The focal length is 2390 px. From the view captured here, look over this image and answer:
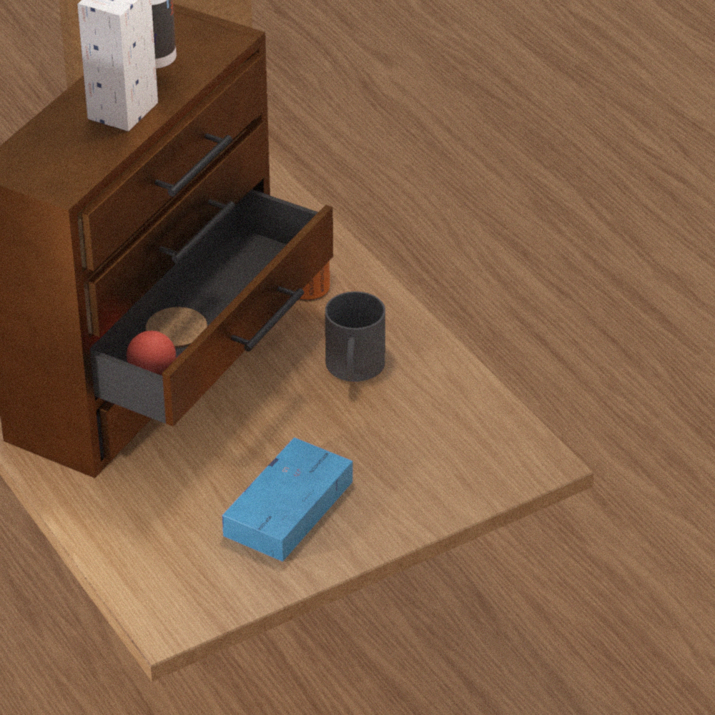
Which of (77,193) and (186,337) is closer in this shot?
(77,193)

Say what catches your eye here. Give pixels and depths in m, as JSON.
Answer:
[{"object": "mug", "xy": [354, 336], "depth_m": 3.397}]

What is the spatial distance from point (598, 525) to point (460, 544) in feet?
3.24

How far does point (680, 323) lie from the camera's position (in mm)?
4605

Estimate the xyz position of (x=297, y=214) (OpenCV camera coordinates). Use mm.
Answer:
(-86, -206, 3439)

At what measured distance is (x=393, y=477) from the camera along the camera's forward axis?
3.30 m

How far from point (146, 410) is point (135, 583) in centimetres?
23.4

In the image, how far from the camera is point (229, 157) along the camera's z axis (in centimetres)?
331.8

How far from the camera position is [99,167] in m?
3.07

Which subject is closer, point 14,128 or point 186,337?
point 186,337

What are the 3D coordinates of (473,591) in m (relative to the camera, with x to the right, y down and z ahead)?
(0.197, 0.397, 4.056)

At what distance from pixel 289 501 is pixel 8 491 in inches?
46.12

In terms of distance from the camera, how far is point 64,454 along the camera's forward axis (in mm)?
3299

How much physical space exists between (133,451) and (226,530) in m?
0.22

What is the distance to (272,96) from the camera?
5.20m

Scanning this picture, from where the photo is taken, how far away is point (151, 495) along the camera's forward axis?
3.27 meters

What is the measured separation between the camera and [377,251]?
4781 mm

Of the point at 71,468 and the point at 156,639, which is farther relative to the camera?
the point at 71,468
